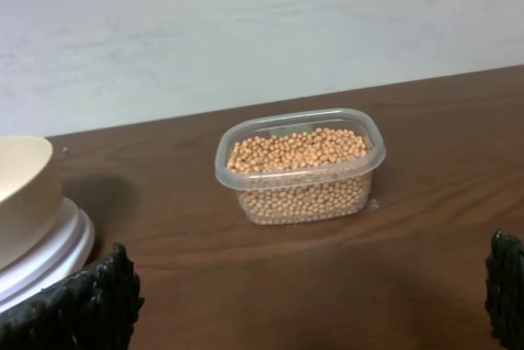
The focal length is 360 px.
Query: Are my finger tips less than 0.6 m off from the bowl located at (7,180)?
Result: yes
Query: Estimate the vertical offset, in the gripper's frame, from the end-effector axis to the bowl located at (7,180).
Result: down by 0.109 m
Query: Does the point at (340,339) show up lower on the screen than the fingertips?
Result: yes
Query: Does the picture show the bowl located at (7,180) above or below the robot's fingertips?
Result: above
